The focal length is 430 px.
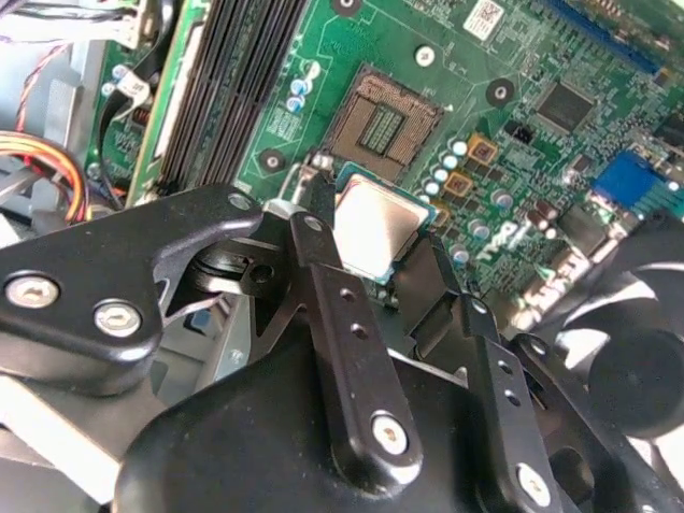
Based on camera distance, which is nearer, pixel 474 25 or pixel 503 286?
pixel 474 25

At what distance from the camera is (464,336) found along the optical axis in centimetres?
10.8

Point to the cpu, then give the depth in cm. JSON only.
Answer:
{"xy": [376, 224], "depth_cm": 15.0}

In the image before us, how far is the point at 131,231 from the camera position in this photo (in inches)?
3.10

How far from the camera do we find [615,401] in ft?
0.465

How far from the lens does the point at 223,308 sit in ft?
0.763

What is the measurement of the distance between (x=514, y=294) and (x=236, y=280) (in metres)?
0.184

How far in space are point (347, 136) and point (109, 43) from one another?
106 millimetres

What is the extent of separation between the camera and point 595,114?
0.611 ft

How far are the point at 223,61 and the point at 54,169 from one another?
0.300 ft

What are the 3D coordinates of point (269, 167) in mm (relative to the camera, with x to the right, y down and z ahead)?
(-35, -42, 202)

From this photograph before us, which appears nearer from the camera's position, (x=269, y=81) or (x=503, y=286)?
(x=269, y=81)

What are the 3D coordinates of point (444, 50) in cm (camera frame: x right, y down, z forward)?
(4.2, -8.5, 17.3)

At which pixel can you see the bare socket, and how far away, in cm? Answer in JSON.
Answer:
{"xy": [384, 126], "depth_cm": 18.9}

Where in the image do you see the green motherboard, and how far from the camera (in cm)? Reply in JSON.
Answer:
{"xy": [514, 62], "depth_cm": 17.6}

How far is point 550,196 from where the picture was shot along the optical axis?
0.209m

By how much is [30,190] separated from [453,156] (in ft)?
0.688

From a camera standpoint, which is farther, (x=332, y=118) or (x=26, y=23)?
(x=332, y=118)

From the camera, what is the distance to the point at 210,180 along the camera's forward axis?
0.653 feet

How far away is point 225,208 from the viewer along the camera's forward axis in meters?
0.099
